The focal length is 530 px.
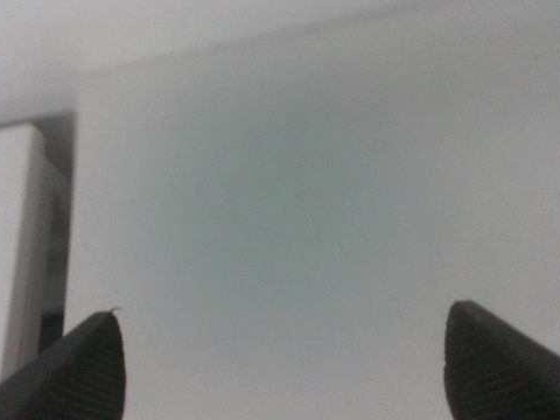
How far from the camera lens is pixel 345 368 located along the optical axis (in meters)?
0.446

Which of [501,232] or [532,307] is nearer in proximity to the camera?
[532,307]

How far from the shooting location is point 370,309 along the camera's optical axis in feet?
1.523

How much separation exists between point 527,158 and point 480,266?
0.122 m

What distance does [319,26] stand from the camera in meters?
0.610

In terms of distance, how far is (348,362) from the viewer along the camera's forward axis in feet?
1.468

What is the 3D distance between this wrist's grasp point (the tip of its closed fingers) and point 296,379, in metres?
0.350

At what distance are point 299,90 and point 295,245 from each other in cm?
19.2

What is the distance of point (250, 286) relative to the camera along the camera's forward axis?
49.6 cm

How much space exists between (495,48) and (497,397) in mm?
553

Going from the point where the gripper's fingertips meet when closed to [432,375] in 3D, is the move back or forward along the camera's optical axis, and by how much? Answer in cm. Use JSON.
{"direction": "forward", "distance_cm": 31.2}

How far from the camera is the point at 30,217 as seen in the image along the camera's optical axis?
0.590 metres

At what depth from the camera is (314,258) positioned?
0.497 metres

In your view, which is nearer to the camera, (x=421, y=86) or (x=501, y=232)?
(x=501, y=232)

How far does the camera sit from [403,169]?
523 mm

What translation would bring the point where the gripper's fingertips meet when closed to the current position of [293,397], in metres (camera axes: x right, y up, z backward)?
(0.009, -0.128, -0.324)

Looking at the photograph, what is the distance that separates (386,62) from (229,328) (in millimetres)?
337

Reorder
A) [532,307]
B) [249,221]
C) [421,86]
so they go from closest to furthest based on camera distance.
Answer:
1. [532,307]
2. [249,221]
3. [421,86]

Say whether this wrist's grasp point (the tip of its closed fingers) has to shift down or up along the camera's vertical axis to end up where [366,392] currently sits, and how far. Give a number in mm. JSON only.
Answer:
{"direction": "down", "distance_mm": 120}

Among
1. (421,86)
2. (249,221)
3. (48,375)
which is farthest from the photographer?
(421,86)

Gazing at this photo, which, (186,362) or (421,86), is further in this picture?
(421,86)

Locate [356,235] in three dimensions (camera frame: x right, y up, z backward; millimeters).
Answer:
(72, -24, -500)

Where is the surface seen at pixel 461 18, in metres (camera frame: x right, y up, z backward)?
(0.204, 0.216, -0.600)

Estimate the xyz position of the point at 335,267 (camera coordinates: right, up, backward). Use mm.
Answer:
(51, -54, -489)

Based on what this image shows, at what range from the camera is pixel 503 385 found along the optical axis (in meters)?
0.094

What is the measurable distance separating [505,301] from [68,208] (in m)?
0.480

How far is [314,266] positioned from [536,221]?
0.200 m
